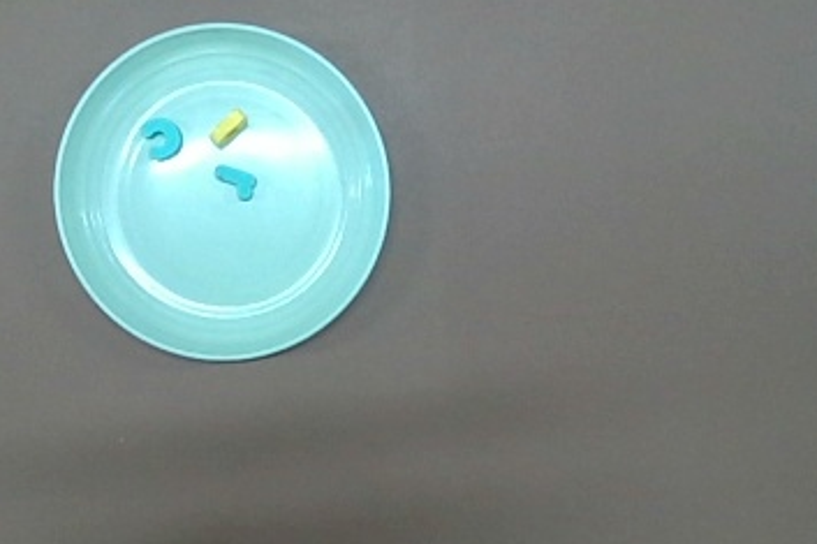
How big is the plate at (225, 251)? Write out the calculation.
Actual span ~ 19.9 cm
Edge pixels: (223, 24), (223, 359)
Apparent span = 359 - 24 = 335 px
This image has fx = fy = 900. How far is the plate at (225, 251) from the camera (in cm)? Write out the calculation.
Distance from the camera = focal length * actual span / apparent span = 900 * 19.9 / 335 = 53.5 cm
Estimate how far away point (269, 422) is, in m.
0.562
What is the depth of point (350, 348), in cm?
56.0
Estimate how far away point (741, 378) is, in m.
0.565
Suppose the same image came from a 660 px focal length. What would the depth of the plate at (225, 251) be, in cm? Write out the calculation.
Distance from the camera = focal length * actual span / apparent span = 660 * 19.9 / 335 = 39.2 cm
